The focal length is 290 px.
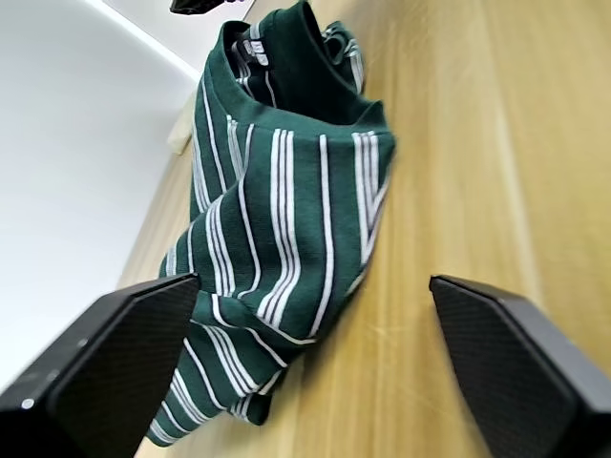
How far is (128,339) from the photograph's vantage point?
0.06 m

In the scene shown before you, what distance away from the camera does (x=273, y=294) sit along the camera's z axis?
0.14 meters

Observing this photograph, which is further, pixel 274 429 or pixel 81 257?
pixel 81 257

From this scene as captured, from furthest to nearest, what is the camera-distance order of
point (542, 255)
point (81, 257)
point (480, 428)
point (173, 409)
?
point (81, 257), point (173, 409), point (542, 255), point (480, 428)

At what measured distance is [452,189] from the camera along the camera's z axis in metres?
0.13

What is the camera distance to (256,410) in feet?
0.51

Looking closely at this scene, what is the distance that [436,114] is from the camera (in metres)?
0.15

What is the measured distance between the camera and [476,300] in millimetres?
73

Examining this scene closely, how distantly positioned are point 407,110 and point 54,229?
2.442 ft

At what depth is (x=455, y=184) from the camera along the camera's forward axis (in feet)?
0.42

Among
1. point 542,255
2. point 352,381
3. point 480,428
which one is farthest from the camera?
point 352,381

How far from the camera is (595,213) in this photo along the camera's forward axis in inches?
3.55

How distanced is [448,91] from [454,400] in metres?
0.15

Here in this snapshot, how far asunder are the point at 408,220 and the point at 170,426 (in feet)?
0.60

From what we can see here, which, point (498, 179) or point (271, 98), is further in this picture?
point (271, 98)

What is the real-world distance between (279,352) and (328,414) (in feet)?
0.12

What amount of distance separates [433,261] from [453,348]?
0.144 feet

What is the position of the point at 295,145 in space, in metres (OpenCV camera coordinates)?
(-0.008, -0.051, 0.143)

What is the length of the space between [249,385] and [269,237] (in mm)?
74

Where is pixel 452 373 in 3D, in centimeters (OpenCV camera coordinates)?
(4.8, 4.3, 9.9)

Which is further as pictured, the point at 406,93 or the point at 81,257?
the point at 81,257

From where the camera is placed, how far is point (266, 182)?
0.467 feet

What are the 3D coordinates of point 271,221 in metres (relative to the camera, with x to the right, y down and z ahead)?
(-0.020, -0.013, 0.143)
